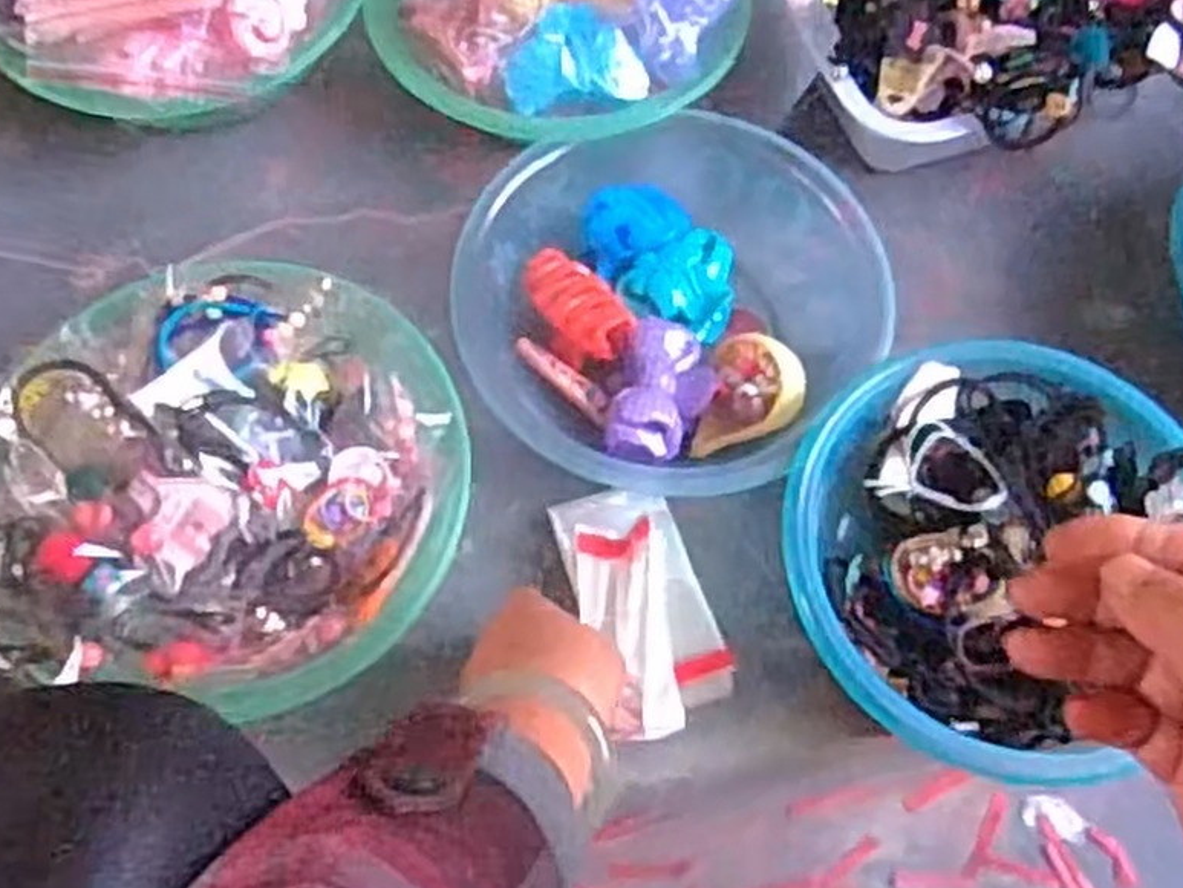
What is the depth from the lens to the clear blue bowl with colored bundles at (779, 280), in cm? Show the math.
Edge pixels: (447, 302), (897, 302)
Actual size across the view ≈ 26.4 cm
Size in pixels = 897 - 447 = 450 px
Focal length ≈ 1190 px
Distance from the camera = focal length × actual size / size in pixels = 1190 × 26.4 / 450 = 69.8 cm
